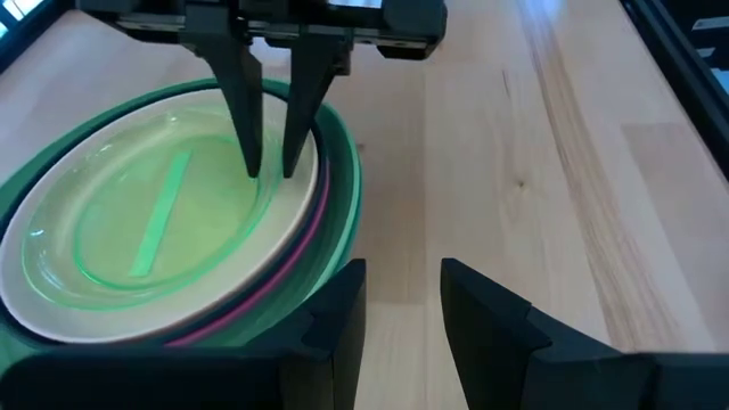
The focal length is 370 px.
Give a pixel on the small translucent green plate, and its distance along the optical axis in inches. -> (x=149, y=216), 9.5 inches
